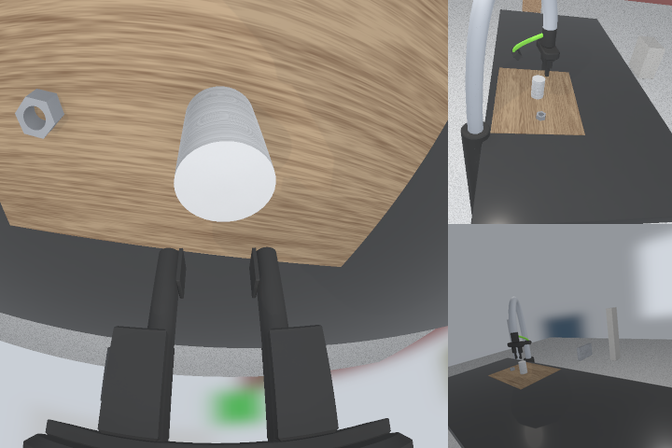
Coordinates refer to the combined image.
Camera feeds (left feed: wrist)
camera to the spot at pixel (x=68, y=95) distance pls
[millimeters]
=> 160 mm.
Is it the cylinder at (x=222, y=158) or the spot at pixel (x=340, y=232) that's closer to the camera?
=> The closer one is the cylinder at (x=222, y=158).
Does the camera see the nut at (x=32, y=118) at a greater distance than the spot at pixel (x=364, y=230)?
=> no
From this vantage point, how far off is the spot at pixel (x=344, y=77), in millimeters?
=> About 162 mm.
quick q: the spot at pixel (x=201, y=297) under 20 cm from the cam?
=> no
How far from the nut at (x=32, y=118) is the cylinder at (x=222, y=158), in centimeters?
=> Roughly 16.2 cm.
